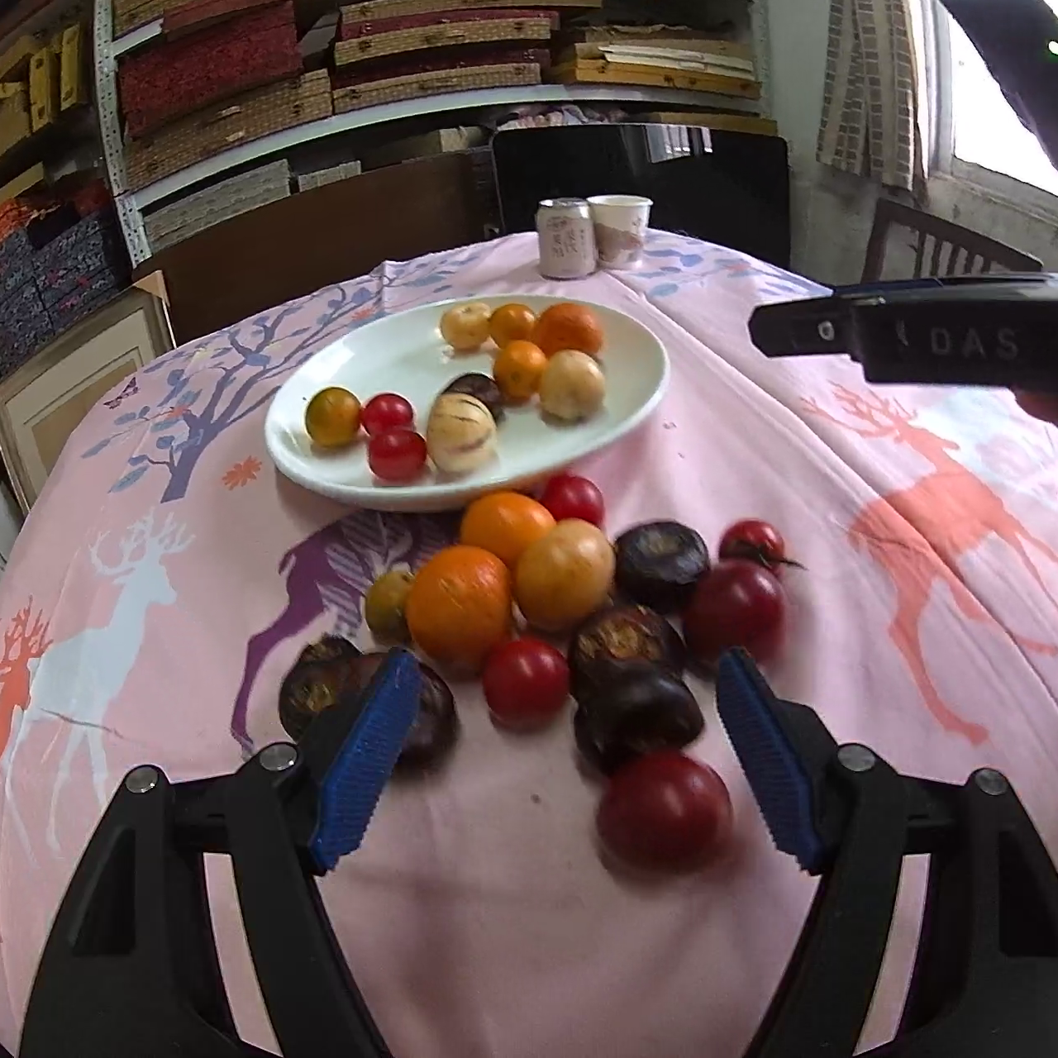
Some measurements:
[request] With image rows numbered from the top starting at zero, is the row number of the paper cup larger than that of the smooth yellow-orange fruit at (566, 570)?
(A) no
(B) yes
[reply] A
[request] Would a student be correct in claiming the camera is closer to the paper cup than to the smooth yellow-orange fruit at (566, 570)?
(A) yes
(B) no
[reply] B
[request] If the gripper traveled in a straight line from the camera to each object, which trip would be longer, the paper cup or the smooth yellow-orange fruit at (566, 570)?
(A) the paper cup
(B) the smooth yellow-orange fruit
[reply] A
